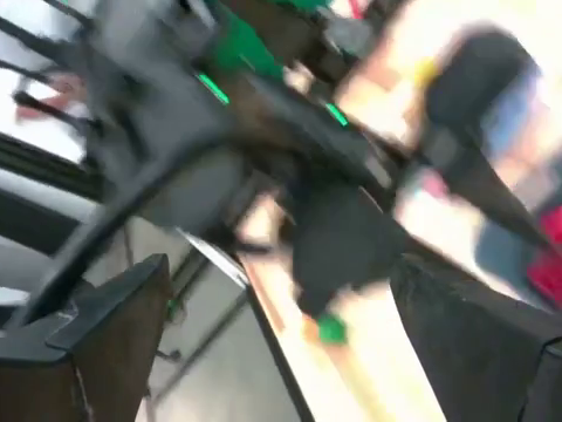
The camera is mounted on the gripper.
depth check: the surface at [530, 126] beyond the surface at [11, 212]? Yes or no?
No.
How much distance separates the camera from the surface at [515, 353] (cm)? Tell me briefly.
Maybe 6.7 centimeters.
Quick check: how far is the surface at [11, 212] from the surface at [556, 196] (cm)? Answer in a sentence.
My estimate is 295.7 centimeters.
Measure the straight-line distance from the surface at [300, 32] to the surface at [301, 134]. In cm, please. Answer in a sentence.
It's about 41.7 centimeters.
